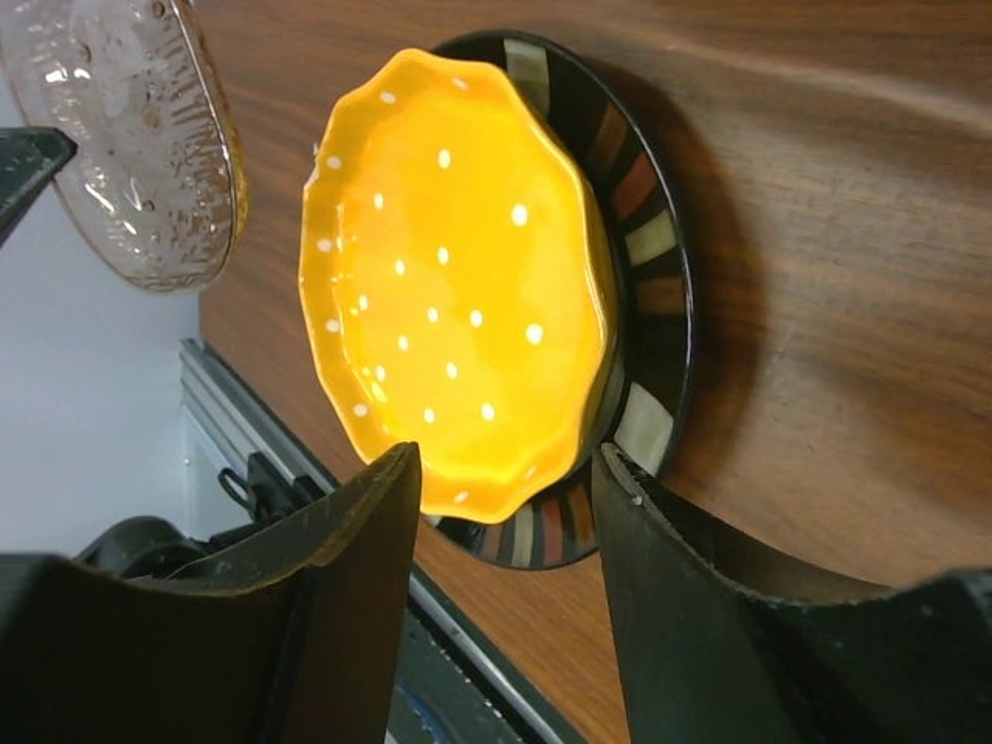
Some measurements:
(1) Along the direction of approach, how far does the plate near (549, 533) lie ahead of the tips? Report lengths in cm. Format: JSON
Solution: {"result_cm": 3.2}
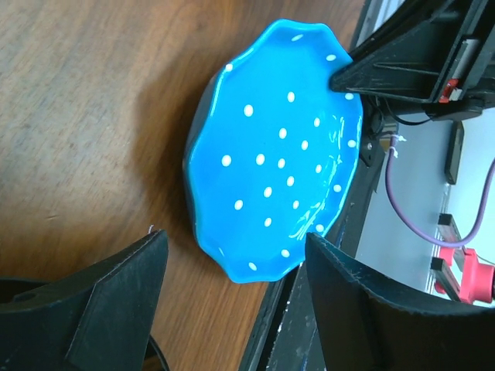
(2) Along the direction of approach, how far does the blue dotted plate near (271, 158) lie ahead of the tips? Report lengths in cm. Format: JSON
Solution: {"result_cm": 9.4}
